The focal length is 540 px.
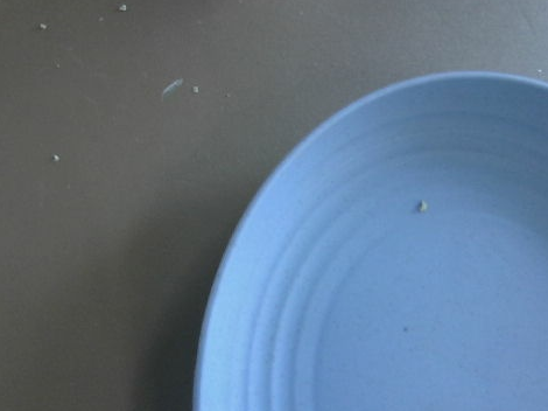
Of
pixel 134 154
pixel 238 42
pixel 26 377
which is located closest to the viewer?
pixel 26 377

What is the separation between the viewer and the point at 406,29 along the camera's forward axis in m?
0.234

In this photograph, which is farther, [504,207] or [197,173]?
[504,207]

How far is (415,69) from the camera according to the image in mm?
231

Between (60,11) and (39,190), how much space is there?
6.7 cm

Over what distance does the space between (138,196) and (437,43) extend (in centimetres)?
14.4

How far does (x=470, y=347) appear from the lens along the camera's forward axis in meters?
0.208

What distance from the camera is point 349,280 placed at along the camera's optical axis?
0.200 metres

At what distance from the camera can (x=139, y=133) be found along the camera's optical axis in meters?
0.190

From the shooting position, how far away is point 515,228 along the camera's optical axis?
0.735 ft

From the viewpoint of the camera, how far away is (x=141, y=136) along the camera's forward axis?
0.190 metres

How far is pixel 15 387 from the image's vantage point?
162mm

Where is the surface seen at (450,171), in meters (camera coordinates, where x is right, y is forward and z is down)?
(0.069, 0.218, -0.014)

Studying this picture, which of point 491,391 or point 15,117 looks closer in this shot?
point 15,117

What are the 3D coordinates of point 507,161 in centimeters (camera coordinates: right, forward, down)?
(9.2, 22.1, -1.7)

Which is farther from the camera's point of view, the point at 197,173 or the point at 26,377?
the point at 197,173

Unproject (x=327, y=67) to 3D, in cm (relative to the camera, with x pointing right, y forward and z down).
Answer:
(2.1, 21.9, -5.5)

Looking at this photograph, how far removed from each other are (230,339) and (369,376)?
0.184 ft

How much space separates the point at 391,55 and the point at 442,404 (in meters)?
0.138

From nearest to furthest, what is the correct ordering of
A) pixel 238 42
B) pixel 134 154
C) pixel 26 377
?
pixel 26 377
pixel 134 154
pixel 238 42

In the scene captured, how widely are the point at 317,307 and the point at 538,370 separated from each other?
91 millimetres

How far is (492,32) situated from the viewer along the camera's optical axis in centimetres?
24.8

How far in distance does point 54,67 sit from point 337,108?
107mm
